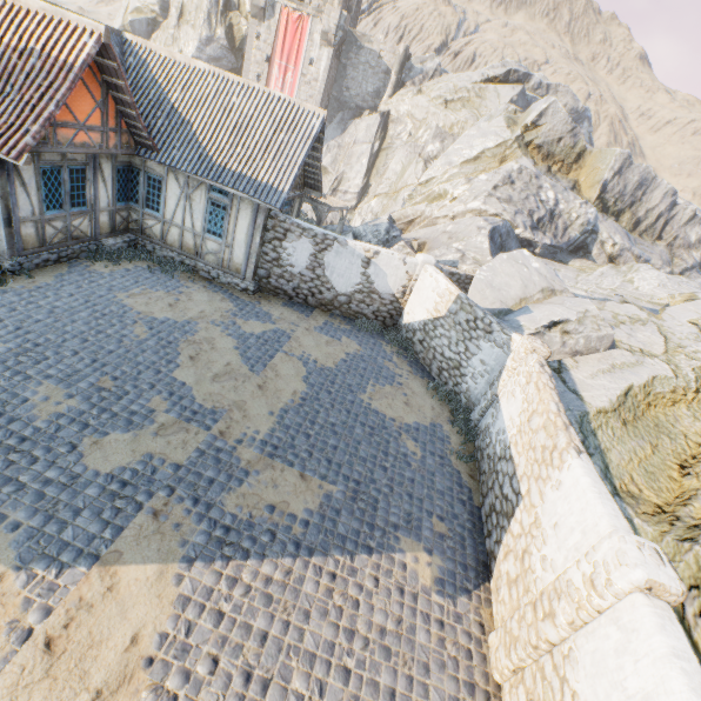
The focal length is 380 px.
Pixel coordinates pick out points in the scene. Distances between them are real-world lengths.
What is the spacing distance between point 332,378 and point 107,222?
9711 millimetres

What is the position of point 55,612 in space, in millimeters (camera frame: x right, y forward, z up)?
(-3869, 4784, -3440)

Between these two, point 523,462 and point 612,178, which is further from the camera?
point 612,178

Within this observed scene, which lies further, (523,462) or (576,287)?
(576,287)

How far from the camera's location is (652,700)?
3.72 meters

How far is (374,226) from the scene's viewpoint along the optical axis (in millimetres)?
23480

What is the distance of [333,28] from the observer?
1466 inches

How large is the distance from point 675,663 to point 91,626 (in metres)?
6.77

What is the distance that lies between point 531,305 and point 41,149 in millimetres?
15111

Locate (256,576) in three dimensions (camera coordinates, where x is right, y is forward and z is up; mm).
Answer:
(-1518, 5962, -3673)

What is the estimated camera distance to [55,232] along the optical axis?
450 inches

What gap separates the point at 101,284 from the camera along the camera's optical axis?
38.0 feet

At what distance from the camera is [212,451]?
7730 millimetres

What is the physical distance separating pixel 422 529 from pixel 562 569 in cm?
282

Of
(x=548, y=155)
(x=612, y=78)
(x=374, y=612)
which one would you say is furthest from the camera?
(x=612, y=78)

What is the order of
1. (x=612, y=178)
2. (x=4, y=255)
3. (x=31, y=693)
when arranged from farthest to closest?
(x=612, y=178) > (x=4, y=255) > (x=31, y=693)

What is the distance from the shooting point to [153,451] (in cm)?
727

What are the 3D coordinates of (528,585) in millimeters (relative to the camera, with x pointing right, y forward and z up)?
(2951, 6172, -3905)

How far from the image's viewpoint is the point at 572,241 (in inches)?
942

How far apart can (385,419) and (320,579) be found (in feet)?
16.2

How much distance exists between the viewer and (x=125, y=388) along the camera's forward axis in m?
8.36

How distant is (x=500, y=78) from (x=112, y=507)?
157 feet

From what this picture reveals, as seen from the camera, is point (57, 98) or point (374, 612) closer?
point (374, 612)
